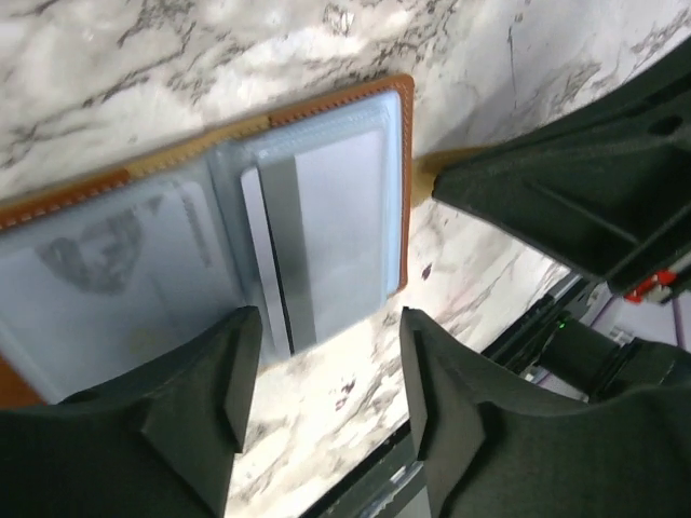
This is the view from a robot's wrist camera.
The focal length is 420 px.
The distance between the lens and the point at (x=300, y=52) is 5.1 in.
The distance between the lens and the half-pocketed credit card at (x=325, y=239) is 6.1 in.
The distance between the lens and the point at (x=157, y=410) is 2.8 in.
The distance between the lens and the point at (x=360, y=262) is 6.9 in.
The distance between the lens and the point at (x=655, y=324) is 25.7 in.
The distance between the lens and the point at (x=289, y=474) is 9.6 in.
